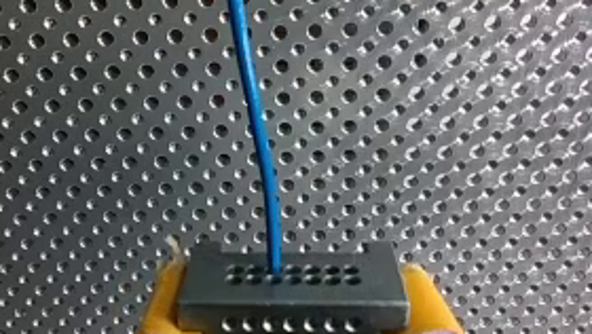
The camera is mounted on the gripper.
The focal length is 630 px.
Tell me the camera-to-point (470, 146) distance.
40.2 cm
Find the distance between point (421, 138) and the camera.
39.9 cm
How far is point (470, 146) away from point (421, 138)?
3.2 cm
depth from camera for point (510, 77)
38.1 cm
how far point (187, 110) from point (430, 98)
14.8 cm
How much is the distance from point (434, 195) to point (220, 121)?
14.7 cm
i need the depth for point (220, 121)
39.3 cm
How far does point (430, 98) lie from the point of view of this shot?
38.7 cm
